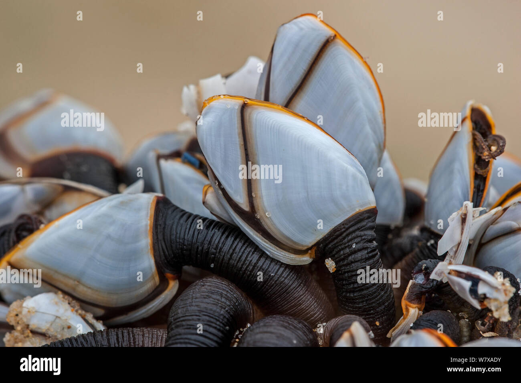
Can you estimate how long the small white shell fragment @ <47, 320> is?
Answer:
1.5 centimeters
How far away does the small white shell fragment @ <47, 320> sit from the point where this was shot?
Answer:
9.9 centimeters
